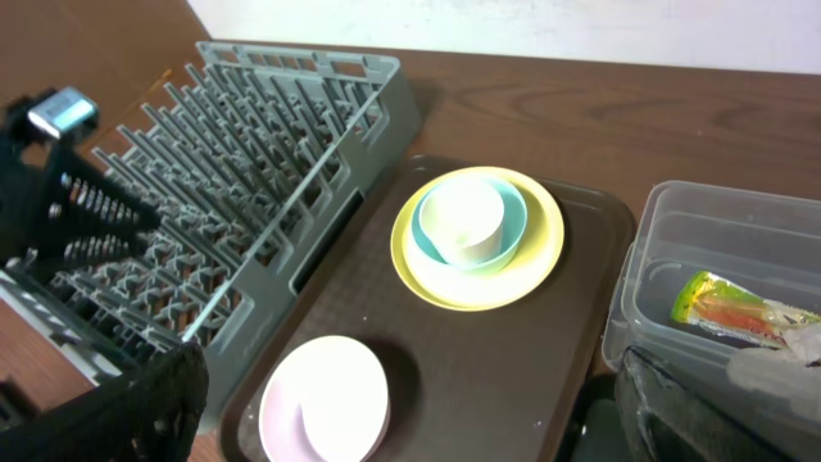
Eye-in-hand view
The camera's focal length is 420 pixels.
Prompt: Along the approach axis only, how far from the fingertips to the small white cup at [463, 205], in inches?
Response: 11.2 inches or so.

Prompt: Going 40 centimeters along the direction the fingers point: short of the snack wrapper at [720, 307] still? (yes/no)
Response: no

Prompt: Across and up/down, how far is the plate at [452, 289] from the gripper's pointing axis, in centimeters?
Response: To line the gripper up with the plate at [452, 289] in its own frame, it should move 4.5 centimeters right and 16.3 centimeters down.

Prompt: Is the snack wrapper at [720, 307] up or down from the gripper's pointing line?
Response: Go down.

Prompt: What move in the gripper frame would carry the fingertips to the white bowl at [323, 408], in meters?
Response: It's 0.081 meters left, 0.250 meters down and 0.218 meters forward.

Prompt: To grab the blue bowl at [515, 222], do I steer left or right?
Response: right

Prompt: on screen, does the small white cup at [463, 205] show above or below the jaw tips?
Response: In the frame, the small white cup at [463, 205] is above the jaw tips.

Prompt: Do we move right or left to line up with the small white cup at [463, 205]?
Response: From what I can see, right.

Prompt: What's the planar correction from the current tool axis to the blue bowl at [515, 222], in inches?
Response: To line the gripper up with the blue bowl at [515, 222] in its own frame, it should move 4.1 inches right and 3.6 inches down.

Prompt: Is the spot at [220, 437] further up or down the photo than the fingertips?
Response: In the photo, the spot at [220, 437] appears further down.

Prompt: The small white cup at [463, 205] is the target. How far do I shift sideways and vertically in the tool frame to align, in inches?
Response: Go 2.0 inches right and 2.7 inches down.

